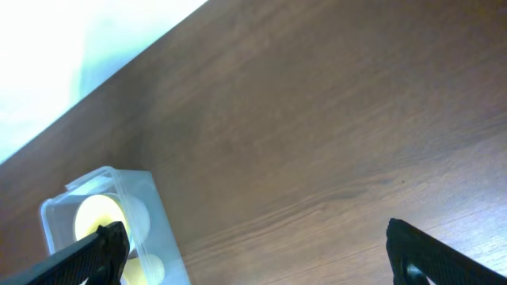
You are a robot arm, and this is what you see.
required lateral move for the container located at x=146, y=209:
left
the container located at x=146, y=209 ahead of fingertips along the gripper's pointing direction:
28.2 cm
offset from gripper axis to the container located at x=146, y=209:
18.3 cm left and 22.0 cm down
